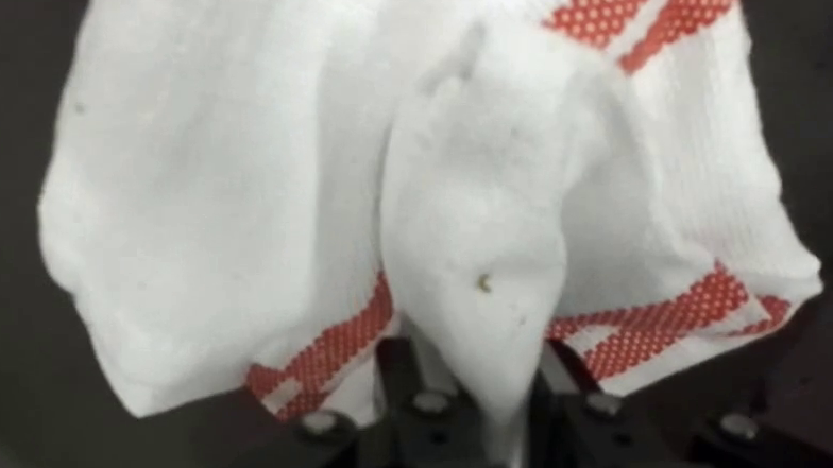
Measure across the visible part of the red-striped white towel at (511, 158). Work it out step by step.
Actual size: about 13.8 cm
Edges: (53, 158), (768, 158)
Apparent size = 768 - 53 = 715 px
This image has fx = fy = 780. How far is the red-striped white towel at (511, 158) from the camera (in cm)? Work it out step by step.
Depth = focal length * actual size / apparent size = 780 * 13.8 / 715 = 15.1 cm
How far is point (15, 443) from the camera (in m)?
0.207
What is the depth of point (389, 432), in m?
0.127
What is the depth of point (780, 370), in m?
0.186
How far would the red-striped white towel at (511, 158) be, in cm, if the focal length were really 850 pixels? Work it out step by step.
Depth = focal length * actual size / apparent size = 850 * 13.8 / 715 = 16.4 cm
